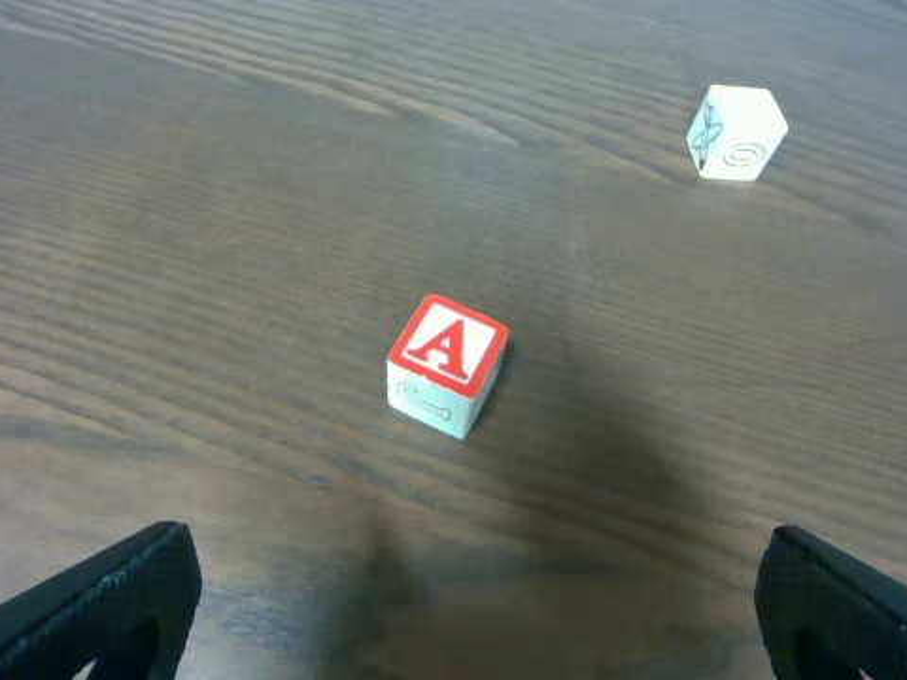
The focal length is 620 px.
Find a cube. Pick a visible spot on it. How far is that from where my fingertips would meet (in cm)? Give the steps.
Where the fingertips would meet: at (467, 558), depth ≈ 9.5 cm
Cube: at (444, 357), depth ≈ 18.8 cm
Forward = object depth − fingertip depth = 18.8 − 9.5 = 9.3 cm
Right of the fingertips ≈ -0.8 cm
Down from the fingertips ≈ -2.9 cm
Distance = √(forward² + right² + down²) = √(9.3² + (-0.8)² + (-2.9)²) = 9.8 cm
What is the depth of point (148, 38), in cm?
30.3
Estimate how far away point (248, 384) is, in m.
0.21
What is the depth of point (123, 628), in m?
0.08
